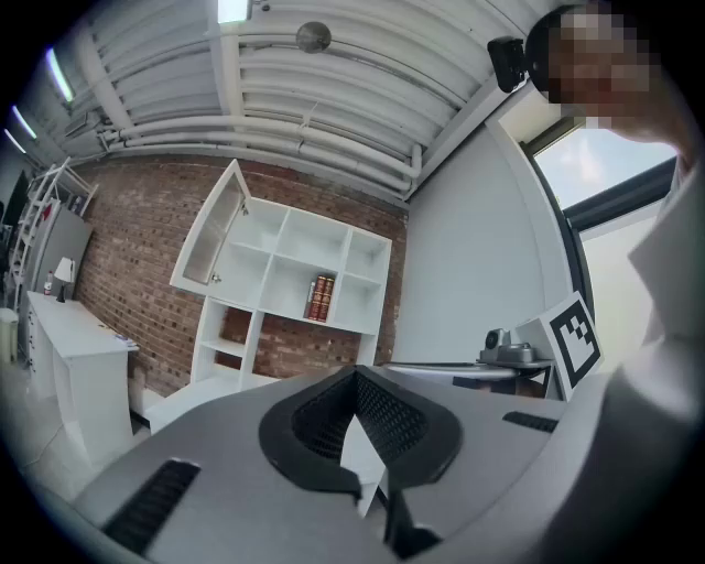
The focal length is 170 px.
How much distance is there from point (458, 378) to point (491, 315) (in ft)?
2.64

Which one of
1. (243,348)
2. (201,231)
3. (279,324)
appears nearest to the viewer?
(201,231)

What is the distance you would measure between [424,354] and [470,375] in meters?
1.07

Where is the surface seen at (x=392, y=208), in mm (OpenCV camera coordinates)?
(418, -773, 1625)

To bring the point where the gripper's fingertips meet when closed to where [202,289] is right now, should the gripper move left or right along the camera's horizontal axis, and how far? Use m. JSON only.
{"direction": "left", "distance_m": 0.743}

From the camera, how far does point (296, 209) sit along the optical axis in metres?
0.97

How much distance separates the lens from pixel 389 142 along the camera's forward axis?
4.183ft

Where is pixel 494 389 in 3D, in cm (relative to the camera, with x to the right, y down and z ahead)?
(9.5, 7.2, 8.0)

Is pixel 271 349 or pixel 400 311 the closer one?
pixel 271 349

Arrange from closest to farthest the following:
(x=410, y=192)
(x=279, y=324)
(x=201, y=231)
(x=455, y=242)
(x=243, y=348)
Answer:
(x=201, y=231)
(x=243, y=348)
(x=455, y=242)
(x=279, y=324)
(x=410, y=192)

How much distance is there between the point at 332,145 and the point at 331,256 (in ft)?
3.13

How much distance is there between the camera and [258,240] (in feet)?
3.57

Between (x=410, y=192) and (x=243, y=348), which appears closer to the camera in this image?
(x=243, y=348)

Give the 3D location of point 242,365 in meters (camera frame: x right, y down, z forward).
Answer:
(-0.571, 0.430, 0.724)

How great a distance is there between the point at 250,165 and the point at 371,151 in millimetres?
1140

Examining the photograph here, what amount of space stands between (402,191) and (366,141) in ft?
1.96

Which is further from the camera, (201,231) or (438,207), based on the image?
(438,207)

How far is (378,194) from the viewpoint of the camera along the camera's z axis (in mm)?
1581

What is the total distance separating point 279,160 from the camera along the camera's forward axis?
4.176 ft

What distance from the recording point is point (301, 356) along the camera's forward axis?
1105 mm

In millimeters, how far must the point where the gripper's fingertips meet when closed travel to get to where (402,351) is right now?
1278

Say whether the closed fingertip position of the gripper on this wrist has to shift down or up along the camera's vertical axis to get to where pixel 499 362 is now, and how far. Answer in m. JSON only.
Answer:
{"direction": "down", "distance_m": 0.021}

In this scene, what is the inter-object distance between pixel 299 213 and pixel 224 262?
1.783 ft

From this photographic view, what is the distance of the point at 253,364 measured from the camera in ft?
3.26

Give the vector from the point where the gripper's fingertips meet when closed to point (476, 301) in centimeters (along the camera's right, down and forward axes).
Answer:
(63.6, 4.3, 63.7)

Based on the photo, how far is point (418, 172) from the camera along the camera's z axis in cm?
117.0

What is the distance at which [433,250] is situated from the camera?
1.18m
